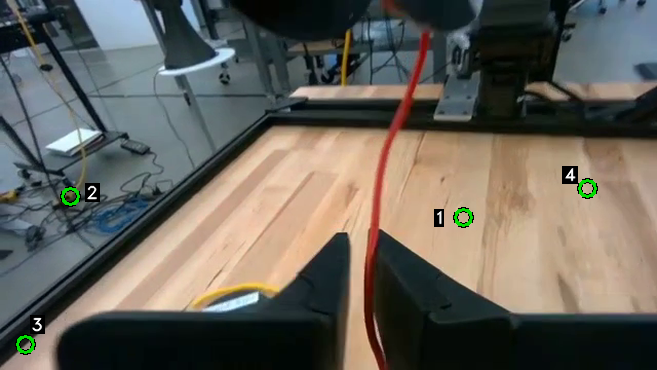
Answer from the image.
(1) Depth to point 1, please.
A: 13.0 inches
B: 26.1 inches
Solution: A
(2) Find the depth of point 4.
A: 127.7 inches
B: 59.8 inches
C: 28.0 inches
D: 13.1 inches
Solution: D
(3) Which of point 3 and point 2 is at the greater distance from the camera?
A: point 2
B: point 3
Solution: A
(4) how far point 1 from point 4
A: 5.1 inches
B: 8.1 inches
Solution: A
